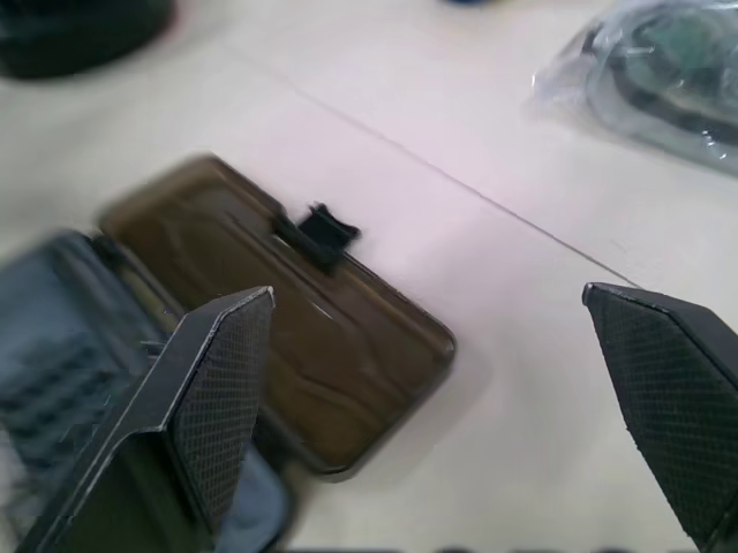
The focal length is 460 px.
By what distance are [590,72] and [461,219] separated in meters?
0.131

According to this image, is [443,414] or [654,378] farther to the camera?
[443,414]

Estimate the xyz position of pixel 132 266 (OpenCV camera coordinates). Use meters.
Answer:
(-0.121, -0.005, 0.238)

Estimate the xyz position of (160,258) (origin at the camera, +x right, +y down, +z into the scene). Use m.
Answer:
(-0.108, -0.009, 0.242)

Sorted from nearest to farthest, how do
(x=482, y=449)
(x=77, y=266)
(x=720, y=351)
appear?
(x=720, y=351) < (x=482, y=449) < (x=77, y=266)

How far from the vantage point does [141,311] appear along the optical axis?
21.7 cm

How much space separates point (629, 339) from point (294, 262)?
176 mm

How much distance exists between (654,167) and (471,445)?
215 mm

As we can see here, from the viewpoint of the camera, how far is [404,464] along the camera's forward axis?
0.564 ft

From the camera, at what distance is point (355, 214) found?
10.39 inches

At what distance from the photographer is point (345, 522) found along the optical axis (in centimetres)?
16.1

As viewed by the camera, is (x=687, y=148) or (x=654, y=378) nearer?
(x=654, y=378)

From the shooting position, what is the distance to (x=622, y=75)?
274mm

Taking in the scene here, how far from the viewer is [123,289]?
0.745ft

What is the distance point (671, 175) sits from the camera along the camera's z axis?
0.888 feet

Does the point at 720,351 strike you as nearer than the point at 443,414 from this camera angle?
Yes

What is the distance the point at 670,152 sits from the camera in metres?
0.276

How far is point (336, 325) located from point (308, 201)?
9.6 cm

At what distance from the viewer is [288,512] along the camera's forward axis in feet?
0.530

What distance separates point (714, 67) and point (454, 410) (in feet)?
0.813

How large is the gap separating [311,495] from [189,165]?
223mm

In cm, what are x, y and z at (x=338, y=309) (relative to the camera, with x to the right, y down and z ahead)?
(-1.1, 1.6, 21.6)

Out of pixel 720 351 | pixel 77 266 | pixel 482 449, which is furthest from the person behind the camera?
pixel 77 266
